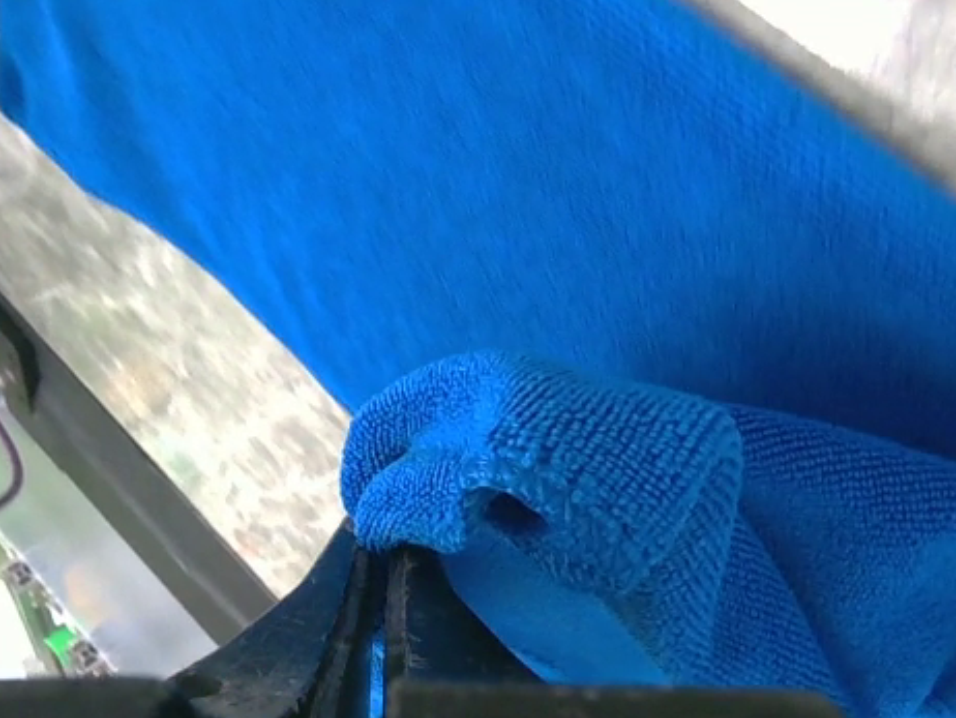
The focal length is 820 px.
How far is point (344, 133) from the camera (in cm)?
18.9
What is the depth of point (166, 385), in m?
0.356
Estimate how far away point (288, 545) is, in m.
0.351
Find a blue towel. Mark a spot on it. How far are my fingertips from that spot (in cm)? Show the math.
Where the fingertips would meet: at (386, 533), depth ≈ 14.9 cm
Blue towel: at (433, 152), depth ≈ 17.3 cm
Ahead = object depth − fingertip depth = 17.3 − 14.9 = 2.4 cm
Right of the fingertips ≈ 0.9 cm
Down from the fingertips ≈ -7.8 cm
Straight-line distance = √(ahead² + right² + down²) = √(2.4² + 0.9² + (-7.8)²) = 8.2 cm
